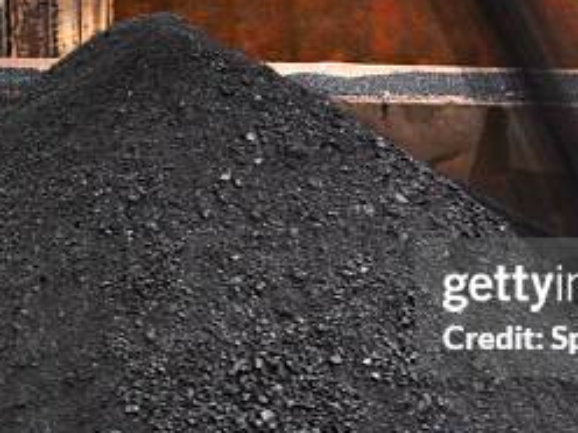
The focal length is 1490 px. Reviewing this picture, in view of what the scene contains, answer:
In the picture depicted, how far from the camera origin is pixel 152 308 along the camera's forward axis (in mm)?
2890

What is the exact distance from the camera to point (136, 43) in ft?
11.9

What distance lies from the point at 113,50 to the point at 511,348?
1303 mm

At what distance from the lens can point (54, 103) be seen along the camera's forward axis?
3596mm

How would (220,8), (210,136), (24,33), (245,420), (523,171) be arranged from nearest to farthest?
(245,420)
(210,136)
(523,171)
(24,33)
(220,8)

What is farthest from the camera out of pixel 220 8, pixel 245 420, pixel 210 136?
pixel 220 8

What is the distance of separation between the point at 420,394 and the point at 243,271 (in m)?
0.44

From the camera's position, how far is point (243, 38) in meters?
9.33

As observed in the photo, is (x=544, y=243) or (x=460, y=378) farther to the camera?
(x=544, y=243)

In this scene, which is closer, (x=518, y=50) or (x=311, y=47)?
(x=518, y=50)

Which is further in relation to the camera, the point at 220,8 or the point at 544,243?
the point at 220,8

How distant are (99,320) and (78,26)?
13.7 feet

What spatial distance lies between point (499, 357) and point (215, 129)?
2.66 feet

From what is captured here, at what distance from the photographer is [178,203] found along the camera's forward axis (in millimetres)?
3129

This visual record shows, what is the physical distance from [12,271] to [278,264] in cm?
54

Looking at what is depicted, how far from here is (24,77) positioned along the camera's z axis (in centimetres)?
493

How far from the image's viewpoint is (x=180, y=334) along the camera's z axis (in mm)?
2841

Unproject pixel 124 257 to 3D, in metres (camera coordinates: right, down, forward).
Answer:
(-0.33, 0.08, 3.00)

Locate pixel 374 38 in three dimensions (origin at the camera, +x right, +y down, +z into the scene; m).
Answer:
(0.52, -1.10, 9.14)

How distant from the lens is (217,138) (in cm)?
331

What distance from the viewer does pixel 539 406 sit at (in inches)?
119

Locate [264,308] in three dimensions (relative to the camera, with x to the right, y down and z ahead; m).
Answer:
(-0.05, 0.18, 2.94)

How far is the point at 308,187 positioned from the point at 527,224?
0.80 m
